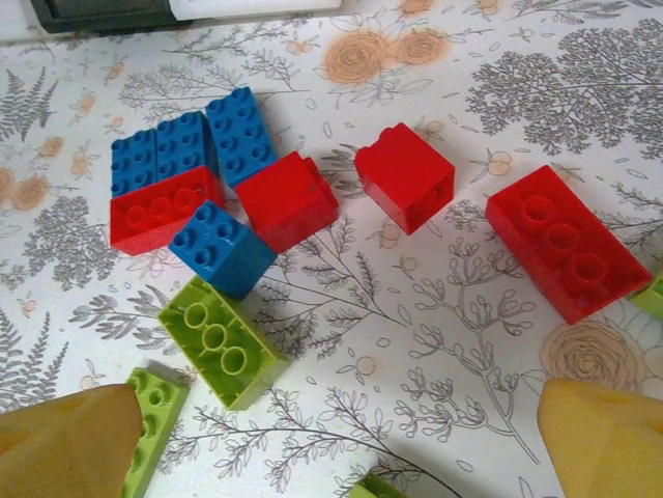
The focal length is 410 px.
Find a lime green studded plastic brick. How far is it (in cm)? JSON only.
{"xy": [231, 353], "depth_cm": 19.2}
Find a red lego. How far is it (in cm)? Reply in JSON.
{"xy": [574, 259], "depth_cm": 16.6}
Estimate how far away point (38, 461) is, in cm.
6.4
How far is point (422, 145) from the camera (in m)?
0.193
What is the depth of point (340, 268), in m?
0.215
